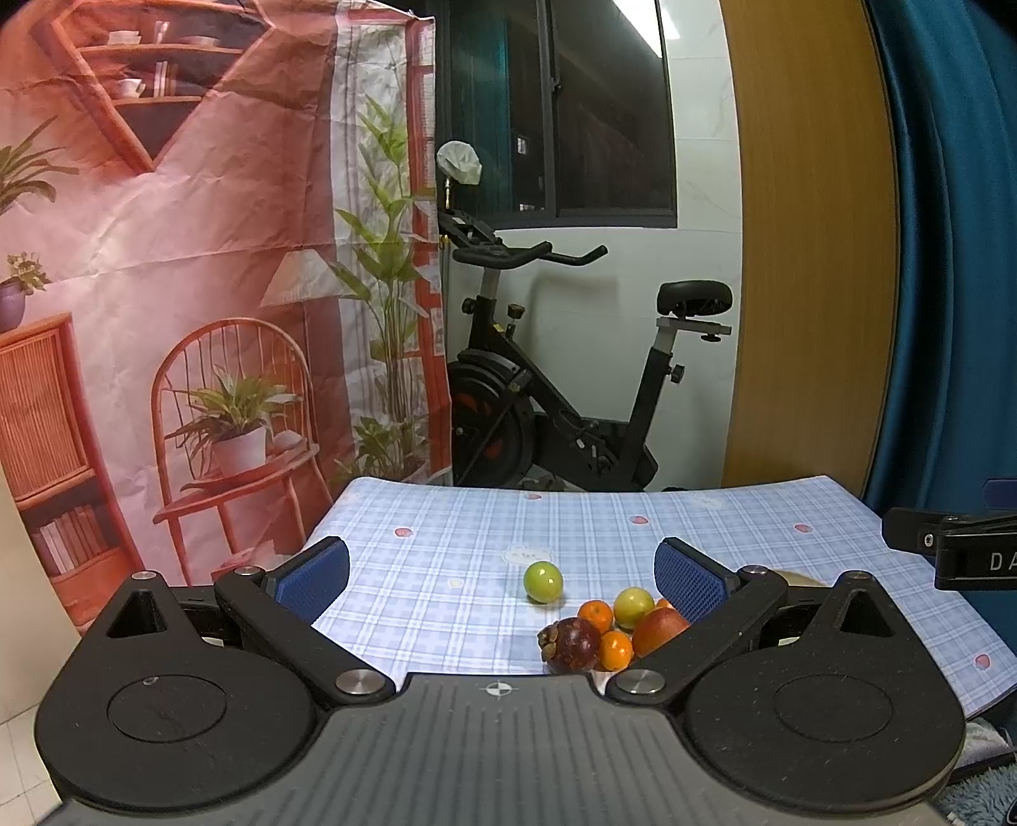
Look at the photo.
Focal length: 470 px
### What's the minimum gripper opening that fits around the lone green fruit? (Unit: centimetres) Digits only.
4.4

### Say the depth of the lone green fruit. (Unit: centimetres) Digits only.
48.5

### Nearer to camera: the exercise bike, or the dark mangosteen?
dark mangosteen

